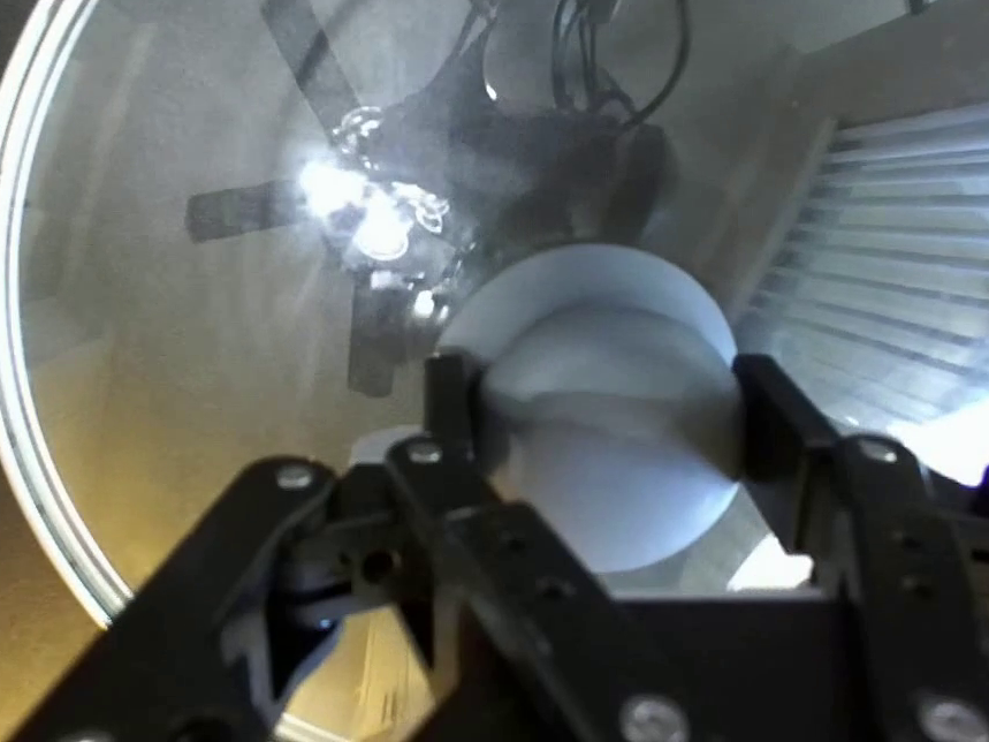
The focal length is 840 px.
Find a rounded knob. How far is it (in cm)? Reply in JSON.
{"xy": [616, 489], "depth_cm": 14.7}
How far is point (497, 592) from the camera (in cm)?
8.9
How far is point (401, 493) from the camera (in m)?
0.12
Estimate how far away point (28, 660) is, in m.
0.39
